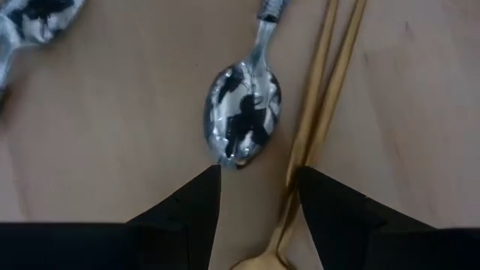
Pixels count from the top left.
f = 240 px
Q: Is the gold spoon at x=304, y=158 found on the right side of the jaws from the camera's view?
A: Yes
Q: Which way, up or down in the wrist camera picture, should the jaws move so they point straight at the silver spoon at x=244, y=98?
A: Up
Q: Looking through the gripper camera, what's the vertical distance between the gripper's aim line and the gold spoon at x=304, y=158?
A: 0.3 inches up
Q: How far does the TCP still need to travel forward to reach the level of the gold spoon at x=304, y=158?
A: Approx. 0.3 inches
